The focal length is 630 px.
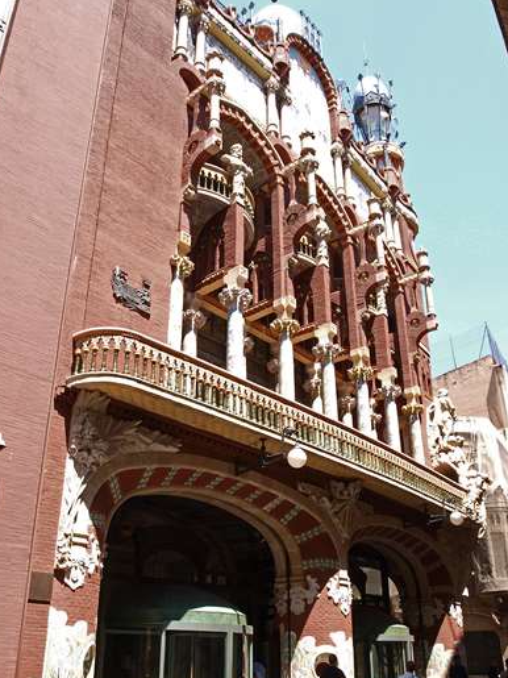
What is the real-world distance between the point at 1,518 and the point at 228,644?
5637 mm

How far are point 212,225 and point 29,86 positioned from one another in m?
6.73

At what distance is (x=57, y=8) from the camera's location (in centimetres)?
1493

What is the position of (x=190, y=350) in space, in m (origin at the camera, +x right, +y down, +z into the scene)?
(-1.72, 0.32, 16.91)

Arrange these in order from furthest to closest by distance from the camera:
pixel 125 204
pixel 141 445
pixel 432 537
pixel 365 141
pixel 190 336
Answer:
pixel 365 141 → pixel 432 537 → pixel 190 336 → pixel 125 204 → pixel 141 445

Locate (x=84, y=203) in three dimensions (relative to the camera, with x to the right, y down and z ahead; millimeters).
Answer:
(-3637, -2915, 13494)

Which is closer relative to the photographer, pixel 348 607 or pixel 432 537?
pixel 348 607

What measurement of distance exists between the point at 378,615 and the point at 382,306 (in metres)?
11.0

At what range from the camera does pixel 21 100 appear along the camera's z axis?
1319cm

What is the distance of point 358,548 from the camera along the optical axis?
2205 centimetres

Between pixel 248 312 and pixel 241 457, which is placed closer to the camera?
pixel 241 457

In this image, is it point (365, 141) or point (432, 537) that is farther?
point (365, 141)

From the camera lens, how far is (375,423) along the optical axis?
77.3 feet

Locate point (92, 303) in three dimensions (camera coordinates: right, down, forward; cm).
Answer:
(-332, -73, 1288)

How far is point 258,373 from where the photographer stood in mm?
20702

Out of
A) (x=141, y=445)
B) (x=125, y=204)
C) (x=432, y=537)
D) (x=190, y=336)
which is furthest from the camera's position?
(x=432, y=537)

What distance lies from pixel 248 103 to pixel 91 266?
37.7ft

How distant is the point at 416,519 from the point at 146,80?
50.4 feet

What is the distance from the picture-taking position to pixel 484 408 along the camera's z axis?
36.8 meters

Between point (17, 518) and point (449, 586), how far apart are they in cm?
1687

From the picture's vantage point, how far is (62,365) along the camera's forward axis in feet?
38.5

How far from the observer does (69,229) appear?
42.8ft

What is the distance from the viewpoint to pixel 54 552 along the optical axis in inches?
411
